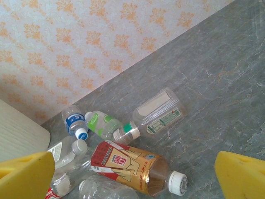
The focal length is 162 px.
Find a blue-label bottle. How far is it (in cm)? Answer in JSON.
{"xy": [74, 120], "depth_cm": 47.5}
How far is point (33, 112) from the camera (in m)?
0.718
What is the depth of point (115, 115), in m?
0.480
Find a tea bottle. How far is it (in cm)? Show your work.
Position in the image: (132, 166)
Opposite edges: (132, 187), (148, 152)
Span in pixels = √((148 - 132)² + (187 - 152)²) = 38 px
True span ≈ 6.1 cm
Depth = focal length · true span / span in pixels = 162 · 6.1 / 38 = 26.0 cm
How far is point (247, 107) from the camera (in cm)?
28.3
